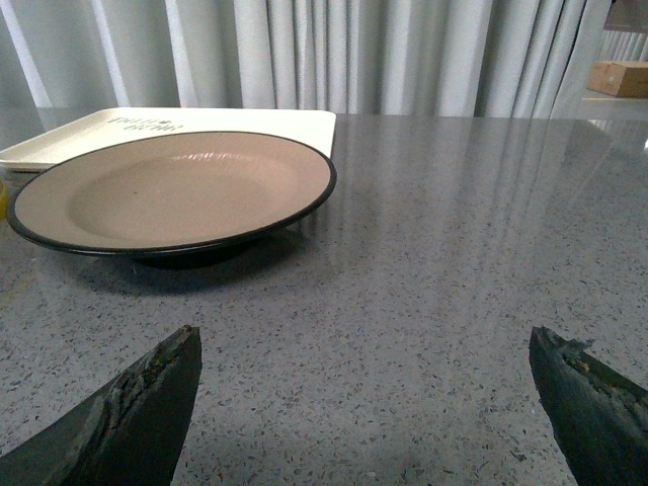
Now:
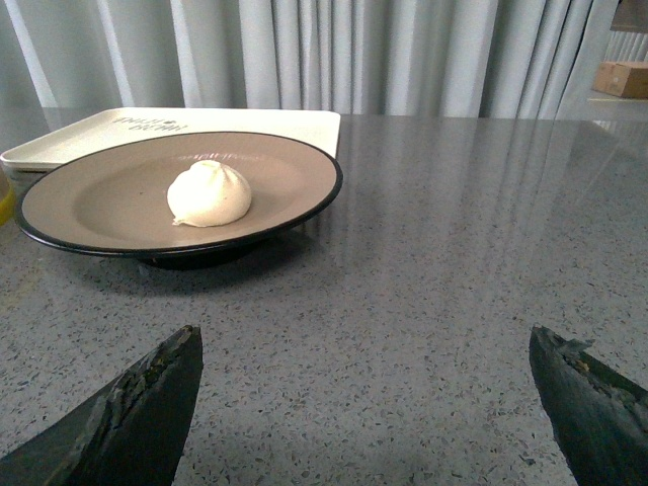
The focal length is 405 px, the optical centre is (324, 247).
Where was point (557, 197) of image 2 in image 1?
[551, 196]
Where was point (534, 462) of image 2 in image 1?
[525, 458]
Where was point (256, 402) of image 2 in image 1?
[249, 400]
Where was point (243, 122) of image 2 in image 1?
[238, 121]
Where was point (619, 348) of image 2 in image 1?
[610, 345]
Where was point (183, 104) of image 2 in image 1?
[179, 104]
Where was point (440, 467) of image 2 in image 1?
[432, 463]
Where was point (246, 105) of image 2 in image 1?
[242, 105]
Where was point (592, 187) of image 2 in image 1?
[586, 186]
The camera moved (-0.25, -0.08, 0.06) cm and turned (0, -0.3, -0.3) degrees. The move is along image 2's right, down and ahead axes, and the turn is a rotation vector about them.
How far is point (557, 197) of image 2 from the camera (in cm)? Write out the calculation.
Match in image 1: (551, 196)
Lens distortion: small
Corrected for the turn = (551, 196) rotated by (0, 0.3, 0.3) degrees = (554, 197)
Shift in x = 554 - 557 = -3 px, too small to triangulate
Estimated depth ≈ 39.6 cm
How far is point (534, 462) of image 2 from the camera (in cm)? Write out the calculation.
Match in image 1: (525, 458)
Lens distortion: small
Corrected for the turn = (525, 458) rotated by (0, 0.3, 0.3) degrees = (527, 460)
Shift in x = 527 - 534 = -7 px, too small to triangulate
Estimated depth ≈ 16.0 cm
